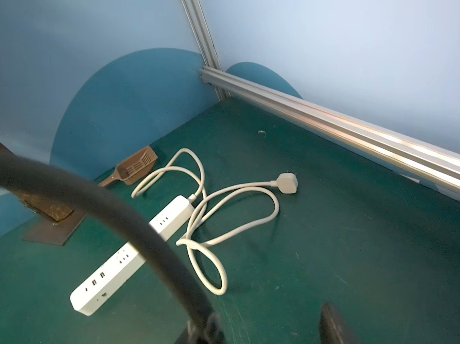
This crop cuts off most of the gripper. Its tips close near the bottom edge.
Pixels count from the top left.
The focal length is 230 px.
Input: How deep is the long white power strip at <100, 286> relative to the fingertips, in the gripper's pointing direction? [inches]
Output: Around 7.8 inches forward.
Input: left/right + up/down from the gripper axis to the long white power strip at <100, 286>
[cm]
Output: Shift 26.1 centimeters to the left and 20.0 centimeters down.
